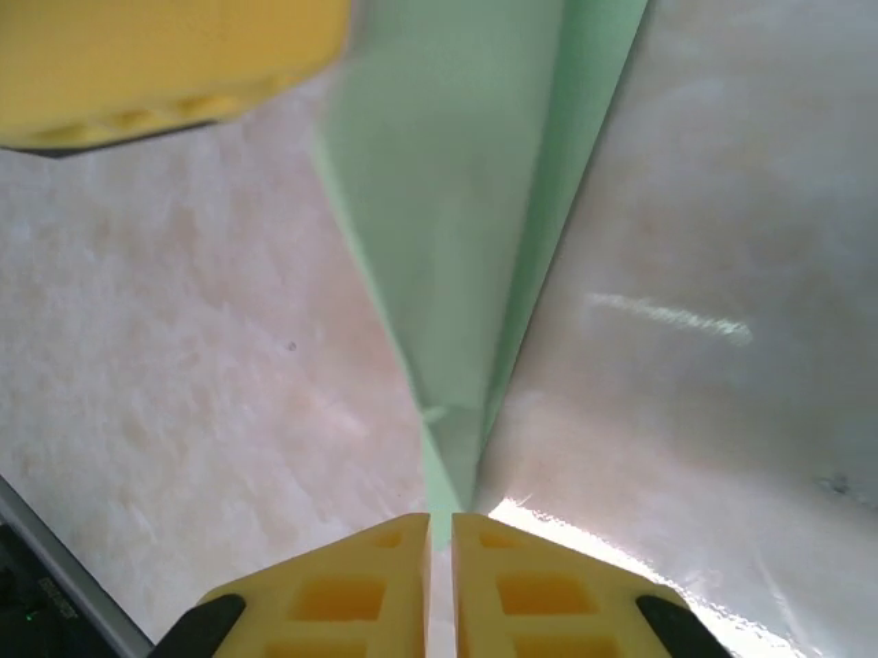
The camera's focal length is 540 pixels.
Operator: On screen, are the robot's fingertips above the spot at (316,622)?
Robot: yes
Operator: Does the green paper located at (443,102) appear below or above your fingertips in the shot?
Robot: above
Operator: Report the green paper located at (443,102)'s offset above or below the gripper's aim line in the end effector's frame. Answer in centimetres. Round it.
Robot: up: 7 centimetres
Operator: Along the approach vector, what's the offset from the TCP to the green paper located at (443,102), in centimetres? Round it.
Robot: around 10 centimetres
